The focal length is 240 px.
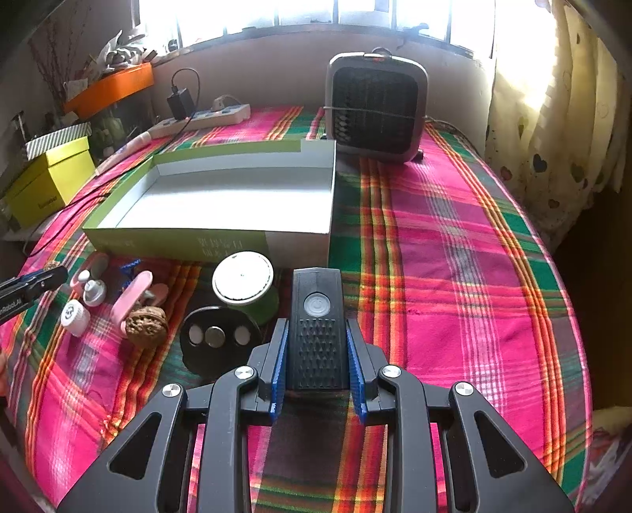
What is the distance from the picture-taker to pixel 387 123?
0.741 ft

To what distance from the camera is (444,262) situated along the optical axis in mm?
168

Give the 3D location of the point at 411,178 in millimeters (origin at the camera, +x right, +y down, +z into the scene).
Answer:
(109, -97, 246)

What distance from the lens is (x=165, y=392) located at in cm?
6.2

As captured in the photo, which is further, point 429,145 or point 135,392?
point 429,145

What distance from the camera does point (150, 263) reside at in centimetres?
17.1

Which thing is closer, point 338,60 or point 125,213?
point 338,60

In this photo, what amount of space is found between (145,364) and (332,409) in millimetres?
118

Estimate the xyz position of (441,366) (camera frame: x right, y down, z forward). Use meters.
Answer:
(0.074, 0.059, 0.118)

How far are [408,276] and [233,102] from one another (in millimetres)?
545

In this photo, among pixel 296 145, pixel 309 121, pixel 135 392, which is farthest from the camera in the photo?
pixel 309 121

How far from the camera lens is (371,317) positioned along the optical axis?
141 mm

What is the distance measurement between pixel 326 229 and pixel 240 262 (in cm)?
5.2

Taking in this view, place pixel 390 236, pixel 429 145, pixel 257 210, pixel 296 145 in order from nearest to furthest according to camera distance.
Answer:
pixel 390 236
pixel 257 210
pixel 296 145
pixel 429 145

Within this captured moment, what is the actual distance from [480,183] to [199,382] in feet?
1.192

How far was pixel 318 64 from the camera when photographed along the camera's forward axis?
0.423 metres

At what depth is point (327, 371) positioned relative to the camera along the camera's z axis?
0.099m

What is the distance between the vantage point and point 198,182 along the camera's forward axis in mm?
246

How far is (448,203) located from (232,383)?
0.803ft

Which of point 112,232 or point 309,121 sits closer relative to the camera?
point 112,232

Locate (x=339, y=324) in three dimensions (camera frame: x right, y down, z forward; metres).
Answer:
(0.012, 0.028, 0.111)

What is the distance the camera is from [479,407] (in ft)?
0.177

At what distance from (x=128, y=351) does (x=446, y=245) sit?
0.835 feet
